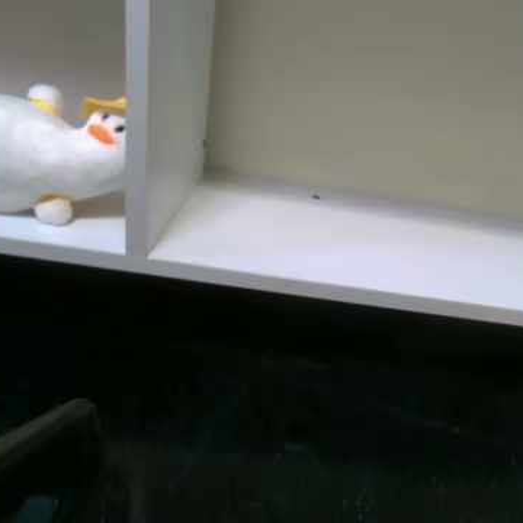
| the goose forward distance from tips along the approach axis | 22.7 cm |
| the goose lateral side vs the fingertips | Left |
